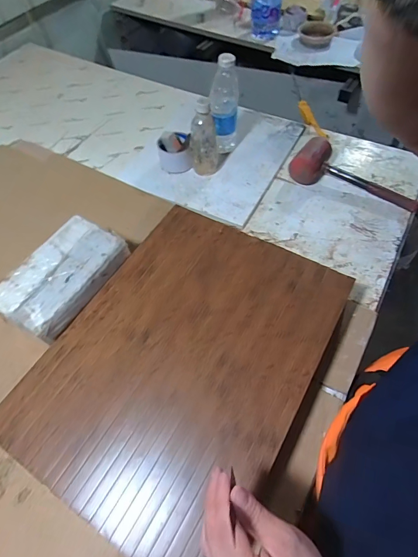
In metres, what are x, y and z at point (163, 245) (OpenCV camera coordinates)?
(-0.080, -0.059, 0.616)

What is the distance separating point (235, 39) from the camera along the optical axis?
46.05 inches

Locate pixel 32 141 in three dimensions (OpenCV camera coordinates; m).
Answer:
(-0.455, -0.356, 0.905)

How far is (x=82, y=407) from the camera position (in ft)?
1.583

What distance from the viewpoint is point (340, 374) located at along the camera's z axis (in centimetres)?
52.2

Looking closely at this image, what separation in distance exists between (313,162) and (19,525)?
2.572 feet

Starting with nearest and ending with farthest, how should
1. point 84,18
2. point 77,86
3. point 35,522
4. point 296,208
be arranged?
point 35,522, point 296,208, point 77,86, point 84,18

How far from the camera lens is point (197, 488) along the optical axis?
421 mm

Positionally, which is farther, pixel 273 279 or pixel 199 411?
pixel 273 279

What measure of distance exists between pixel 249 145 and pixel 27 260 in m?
0.555

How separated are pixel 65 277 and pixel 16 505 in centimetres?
31.5

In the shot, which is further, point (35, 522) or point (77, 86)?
point (77, 86)

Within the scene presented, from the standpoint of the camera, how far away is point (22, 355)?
0.597m

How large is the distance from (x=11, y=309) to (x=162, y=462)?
0.315 m

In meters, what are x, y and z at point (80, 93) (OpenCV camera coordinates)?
(-0.373, -0.543, 1.012)

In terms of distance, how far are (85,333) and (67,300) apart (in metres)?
0.058

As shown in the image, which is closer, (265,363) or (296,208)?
(265,363)

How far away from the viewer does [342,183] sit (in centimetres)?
75.3

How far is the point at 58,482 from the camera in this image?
17.21 inches

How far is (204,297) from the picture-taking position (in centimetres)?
55.0

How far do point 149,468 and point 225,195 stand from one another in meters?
0.529

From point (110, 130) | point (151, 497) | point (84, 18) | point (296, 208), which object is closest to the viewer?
point (151, 497)

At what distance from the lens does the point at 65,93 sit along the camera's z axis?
3.360 ft
